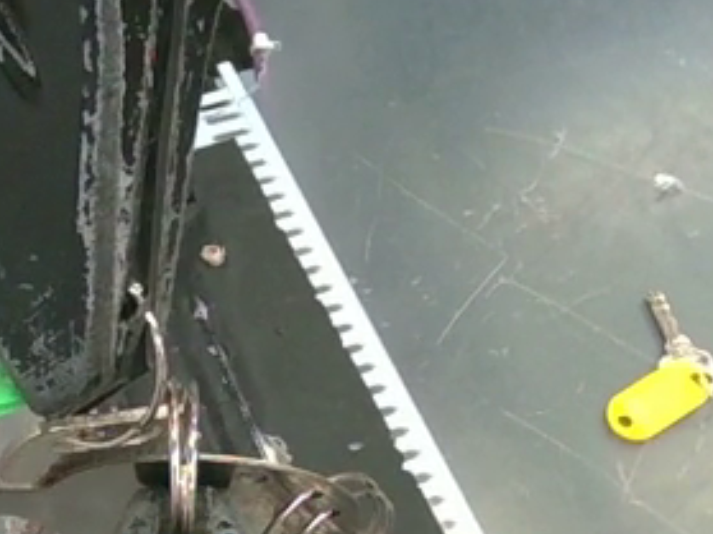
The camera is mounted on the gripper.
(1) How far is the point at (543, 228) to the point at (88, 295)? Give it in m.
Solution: 0.428
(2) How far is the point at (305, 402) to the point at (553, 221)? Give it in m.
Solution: 0.155
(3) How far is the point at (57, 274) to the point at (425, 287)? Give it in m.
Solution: 0.388
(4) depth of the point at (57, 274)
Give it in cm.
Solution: 12.0
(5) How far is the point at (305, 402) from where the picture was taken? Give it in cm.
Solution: 45.8
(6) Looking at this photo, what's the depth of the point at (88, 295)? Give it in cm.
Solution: 11.9
